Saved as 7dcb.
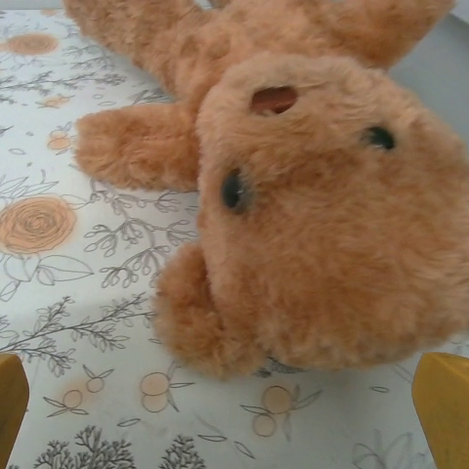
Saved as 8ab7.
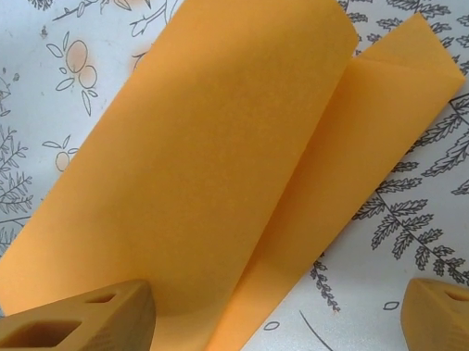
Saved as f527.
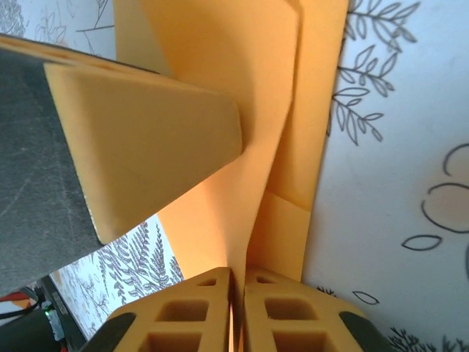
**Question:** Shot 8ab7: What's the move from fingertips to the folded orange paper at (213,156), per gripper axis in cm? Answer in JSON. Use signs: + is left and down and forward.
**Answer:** {"left_cm": 1.6, "down_cm": -3.6, "forward_cm": 0.9}

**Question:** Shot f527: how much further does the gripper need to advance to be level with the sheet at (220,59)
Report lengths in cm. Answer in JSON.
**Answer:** {"estimate_cm": 1.5}

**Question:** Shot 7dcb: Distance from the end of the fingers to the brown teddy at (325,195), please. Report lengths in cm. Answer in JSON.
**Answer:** {"estimate_cm": 5.8}

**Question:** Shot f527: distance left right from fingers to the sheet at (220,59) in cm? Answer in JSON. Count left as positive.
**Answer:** {"left_cm": 0.5}

